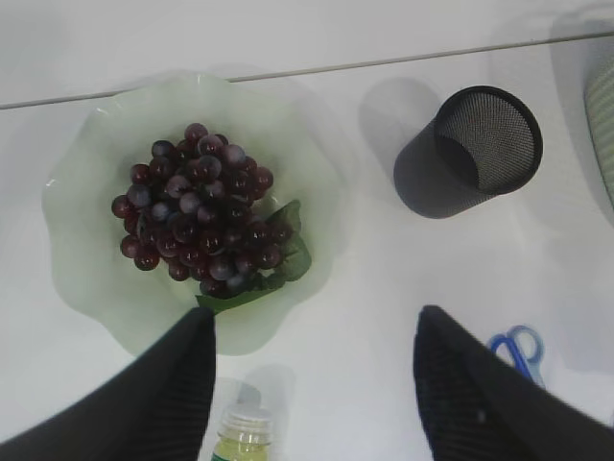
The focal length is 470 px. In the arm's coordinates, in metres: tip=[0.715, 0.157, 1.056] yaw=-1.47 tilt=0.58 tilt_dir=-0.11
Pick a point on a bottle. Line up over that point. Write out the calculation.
Bottle: pixel (244, 432)
Spot straight below the gripper: (266, 320)
Error right in the image ~ -0.014 m
Error up in the image ~ -0.078 m
Image right, in the arm's axes = (cos(yaw), sin(yaw)) = (cos(-1.47), sin(-1.47)) = (0.101, -0.995)
Image up, in the arm's axes = (-sin(yaw), cos(yaw)) = (0.995, 0.101)
Move = error right * image right + error up * image up = -0.014 * (0.101, -0.995) + (-0.078) * (0.995, 0.101) = (-0.079, 0.006) m
Target = tip + move = (0.715, 0.157) + (-0.079, 0.006) = (0.636, 0.163) m
Distance to move = sqrt((-0.079)**2 + 0.006**2) = 0.079 m
Lined up already (within 0.02 m)? 0.079 >= 0.02, so no
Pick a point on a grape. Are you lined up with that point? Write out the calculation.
Grape: pixel (122, 208)
Spot straight below the gripper: (266, 320)
Error right in the image ~ -0.113 m
Error up in the image ~ 0.083 m
Image right, in the arm's axes = (cos(yaw), sin(yaw)) = (cos(-1.47), sin(-1.47)) = (0.101, -0.995)
Image up, in the arm's axes = (-sin(yaw), cos(yaw)) = (0.995, 0.101)
Move = error right * image right + error up * image up = -0.113 * (0.101, -0.995) + 0.083 * (0.995, 0.101) = (0.071, 0.121) m
Target = tip + move = (0.715, 0.157) + (0.071, 0.121) = (0.786, 0.278) m
Distance to move = sqrt(0.071**2 + 0.121**2) = 0.140 m
Lined up (within 0.02 m)? 0.140 >= 0.02, so no
